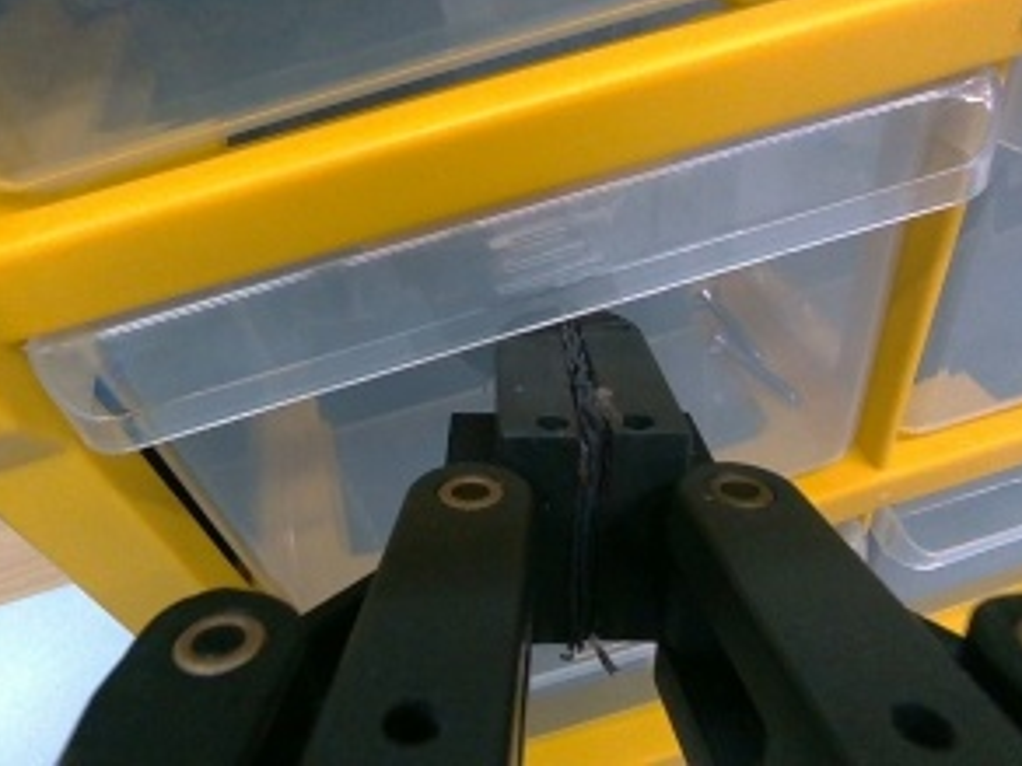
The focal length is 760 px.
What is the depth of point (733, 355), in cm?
10.4
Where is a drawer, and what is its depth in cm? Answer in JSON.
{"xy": [194, 365], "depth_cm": 8.6}
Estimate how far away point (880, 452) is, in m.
0.143
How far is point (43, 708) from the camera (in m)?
0.269
